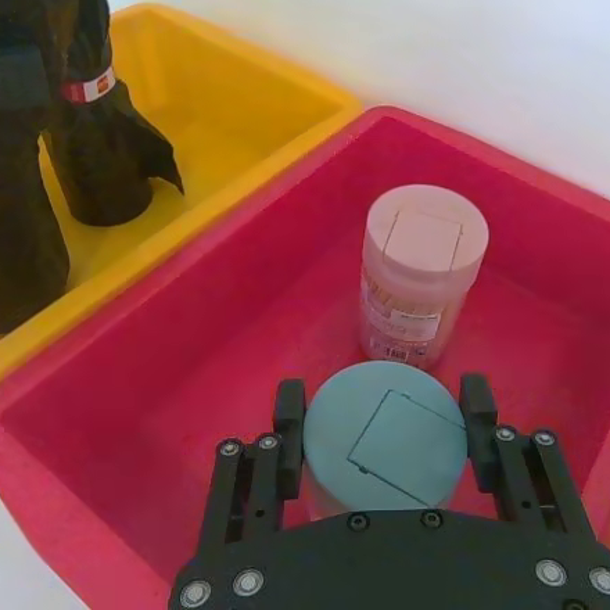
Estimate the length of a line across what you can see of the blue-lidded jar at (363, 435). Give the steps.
Actual span ≈ 4.5 cm
Opposite edges: (302, 437), (464, 433)
Span in pixels = √((464 − 302)² + (437 − 433)²) = 162 px
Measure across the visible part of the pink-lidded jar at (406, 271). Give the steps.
Actual span ≈ 4.5 cm
Opposite edges: (362, 262), (471, 286)
Span in pixels = √((471 − 362)² + (286 − 262)²) = 112 px
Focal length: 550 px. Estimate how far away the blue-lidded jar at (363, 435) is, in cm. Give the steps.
Distance from the camera = focal length × actual span / span in pixels = 550 × 4.5 / 162 = 15.3 cm
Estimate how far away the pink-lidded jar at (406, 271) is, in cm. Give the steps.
Distance from the camera = focal length × actual span / span in pixels = 550 × 4.5 / 112 = 22.1 cm
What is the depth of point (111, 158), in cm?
28.1
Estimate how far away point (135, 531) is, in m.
0.216
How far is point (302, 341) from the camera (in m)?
0.272
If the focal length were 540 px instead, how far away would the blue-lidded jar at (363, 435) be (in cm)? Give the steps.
Distance from the camera = focal length × actual span / span in pixels = 540 × 4.5 / 162 = 15.0 cm
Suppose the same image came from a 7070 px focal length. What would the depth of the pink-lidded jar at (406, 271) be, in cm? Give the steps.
Distance from the camera = focal length × actual span / span in pixels = 7070 × 4.5 / 112 = 284.1 cm
